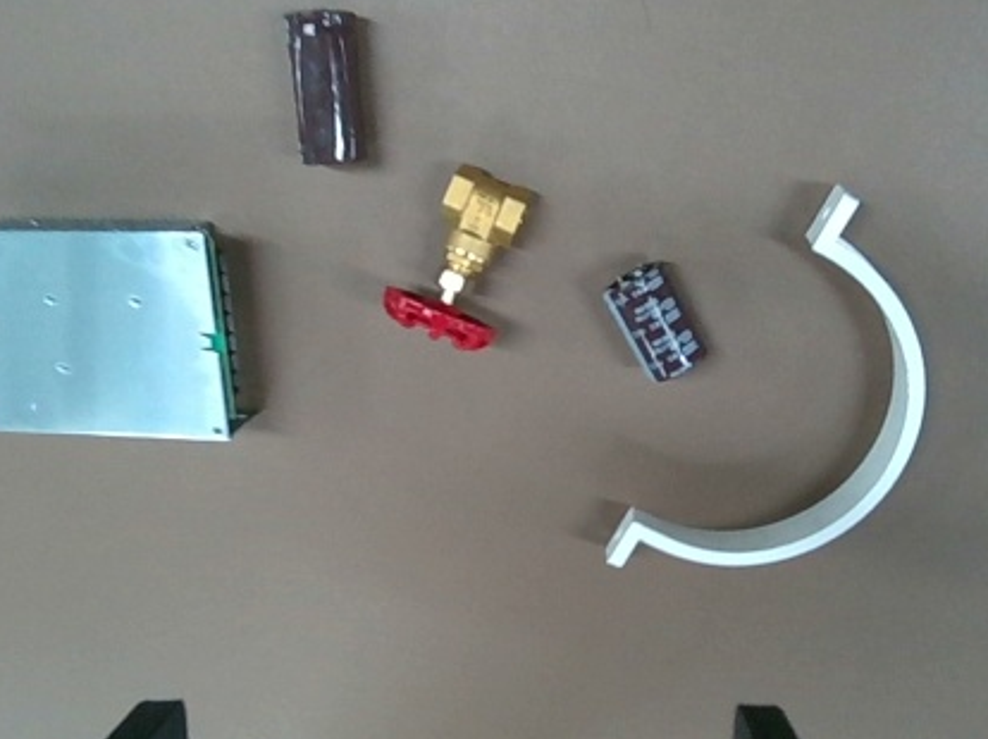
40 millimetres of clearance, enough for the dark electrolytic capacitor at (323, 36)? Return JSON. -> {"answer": true}
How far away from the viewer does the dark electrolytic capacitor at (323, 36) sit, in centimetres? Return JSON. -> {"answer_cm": 37.9}
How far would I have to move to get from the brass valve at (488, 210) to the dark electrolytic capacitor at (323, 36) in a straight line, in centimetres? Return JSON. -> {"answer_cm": 9.7}
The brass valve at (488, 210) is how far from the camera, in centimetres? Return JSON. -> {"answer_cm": 39.5}
